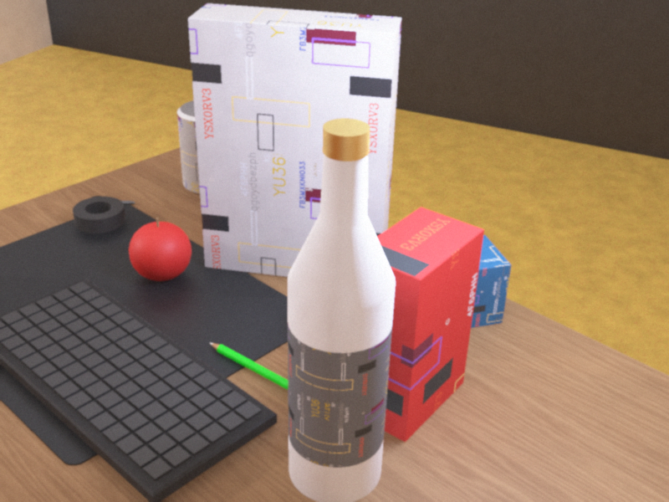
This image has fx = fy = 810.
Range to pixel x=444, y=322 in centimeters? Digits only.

67.9

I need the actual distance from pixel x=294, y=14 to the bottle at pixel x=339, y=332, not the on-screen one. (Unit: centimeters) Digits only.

38.1

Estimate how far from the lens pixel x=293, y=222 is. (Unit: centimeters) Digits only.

87.6

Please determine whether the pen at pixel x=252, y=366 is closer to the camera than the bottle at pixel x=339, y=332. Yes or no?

no

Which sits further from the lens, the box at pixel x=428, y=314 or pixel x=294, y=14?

pixel x=294, y=14

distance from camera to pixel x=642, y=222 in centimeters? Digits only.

289.7

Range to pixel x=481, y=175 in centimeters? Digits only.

320.0

